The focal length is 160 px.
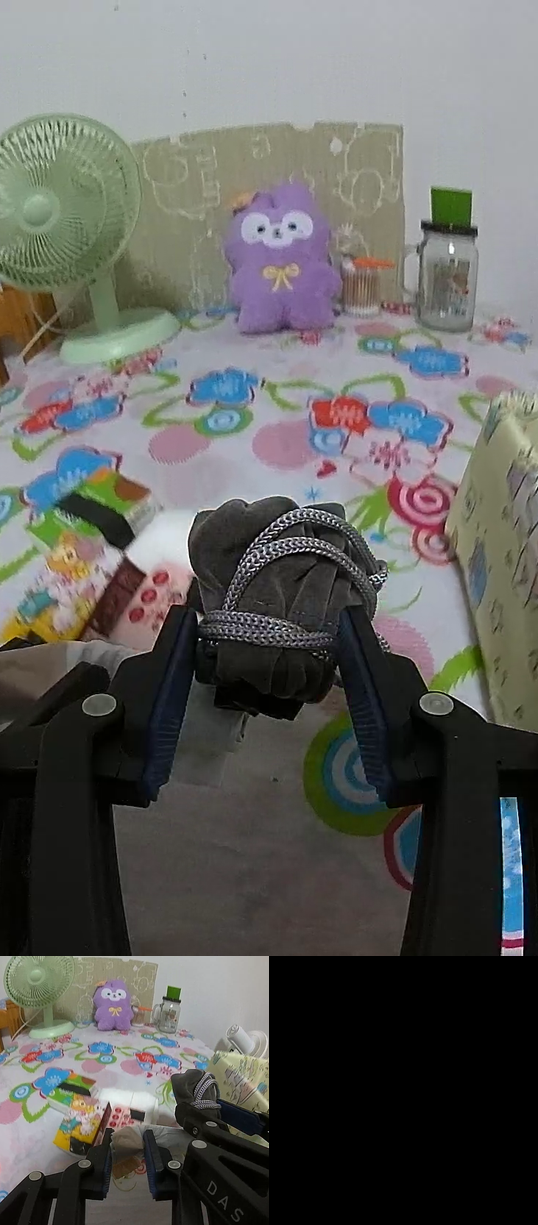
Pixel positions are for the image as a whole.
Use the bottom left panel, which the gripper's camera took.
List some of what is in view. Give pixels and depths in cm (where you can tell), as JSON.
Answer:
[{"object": "beige rolled cloth", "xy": [125, 1140], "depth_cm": 10.8}, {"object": "flowered table", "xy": [19, 1126], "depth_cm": 19.2}, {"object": "glass jar", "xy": [169, 1015]}, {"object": "purple plush", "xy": [113, 1006], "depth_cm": 50.4}, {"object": "white pack", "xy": [133, 1102], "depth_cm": 22.9}, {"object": "green fan", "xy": [41, 986], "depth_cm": 31.9}]

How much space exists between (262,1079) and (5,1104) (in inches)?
21.07

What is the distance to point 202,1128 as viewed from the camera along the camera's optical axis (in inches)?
3.38

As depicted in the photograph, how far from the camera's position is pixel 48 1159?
0.544 ft

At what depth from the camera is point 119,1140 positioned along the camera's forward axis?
107mm

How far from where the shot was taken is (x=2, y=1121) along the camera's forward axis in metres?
0.191

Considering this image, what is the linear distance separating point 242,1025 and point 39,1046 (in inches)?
42.36

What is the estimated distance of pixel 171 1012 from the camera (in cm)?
54.5

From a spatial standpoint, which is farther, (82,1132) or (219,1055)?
(219,1055)

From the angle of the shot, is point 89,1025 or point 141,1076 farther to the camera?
point 89,1025

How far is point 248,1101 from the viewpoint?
0.552 feet

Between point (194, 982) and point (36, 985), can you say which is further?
point (194, 982)

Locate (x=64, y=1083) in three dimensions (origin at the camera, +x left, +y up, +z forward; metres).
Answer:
(0.112, 0.010, 0.245)

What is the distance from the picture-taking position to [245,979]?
59.8 centimetres

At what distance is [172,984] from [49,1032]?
548mm

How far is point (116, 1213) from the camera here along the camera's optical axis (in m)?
0.130

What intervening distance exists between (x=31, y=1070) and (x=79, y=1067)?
11.2cm

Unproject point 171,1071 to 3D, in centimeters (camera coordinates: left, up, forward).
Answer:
(-8.4, 4.3, 36.1)
